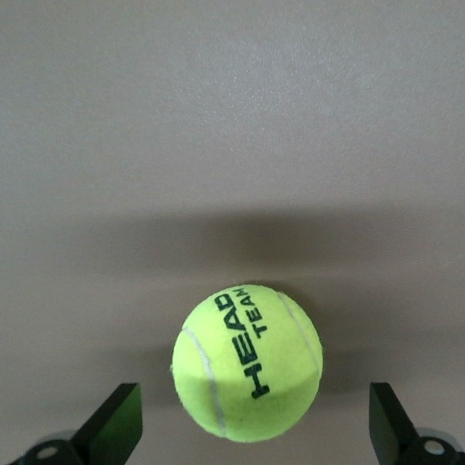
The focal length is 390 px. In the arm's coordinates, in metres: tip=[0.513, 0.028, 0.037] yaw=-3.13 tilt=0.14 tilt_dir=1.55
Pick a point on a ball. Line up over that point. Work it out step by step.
Ball: pixel (247, 362)
Spot straight below the gripper: (256, 390)
Gap right in the picture ~ -0.002 m
Gap up in the picture ~ 0.022 m
Picture right, in the arm's axes = (cos(yaw), sin(yaw)) = (cos(-3.13), sin(-3.13)) = (-1.000, -0.012)
Picture up, in the arm's axes = (-sin(yaw), cos(yaw)) = (0.012, -1.000)
Move = gap right * picture right + gap up * picture up = -0.002 * (-1.000, -0.012) + 0.022 * (0.012, -1.000) = (0.002, -0.022) m
New position = tip + move = (0.513, 0.028) + (0.002, -0.022) = (0.515, 0.006) m
Length of the move = sqrt(0.002**2 + (-0.022)**2) = 0.022 m
Already lined up (within 0.02 m)? 0.022 >= 0.02, so no
